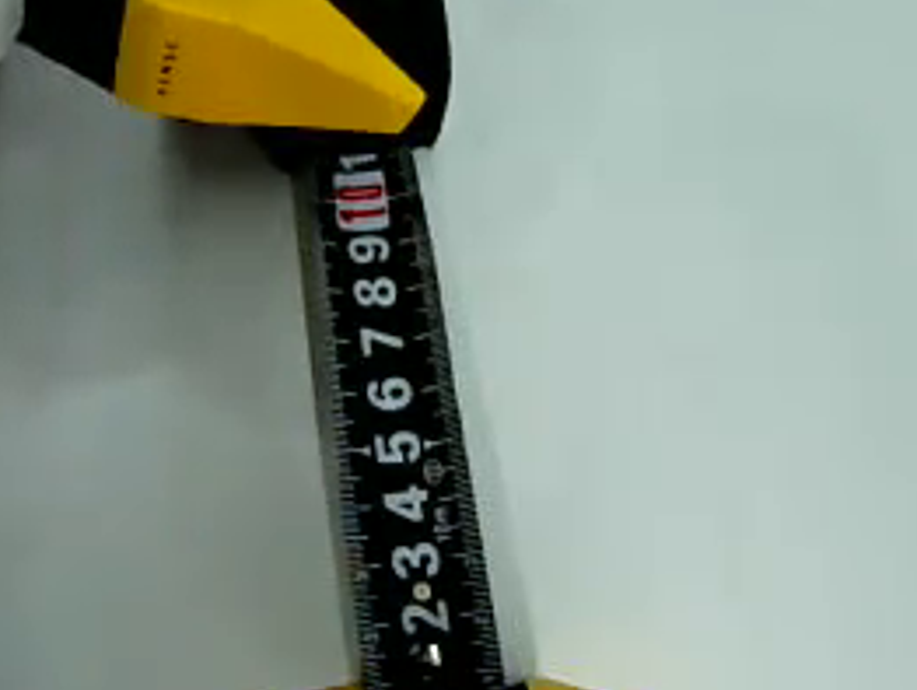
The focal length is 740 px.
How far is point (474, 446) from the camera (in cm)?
13.8
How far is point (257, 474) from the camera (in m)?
0.14
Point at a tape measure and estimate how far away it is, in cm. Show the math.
Location: (404, 492)
Edge pixels: (329, 461), (464, 445)
Span in pixels = √((464 - 329)² + (461 - 445)²) = 136 px
Real span ≈ 2.2 cm
Distance = focal length × real span / span in pixels = 740 × 2.2 / 136 = 12.0 cm
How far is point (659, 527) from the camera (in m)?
0.13
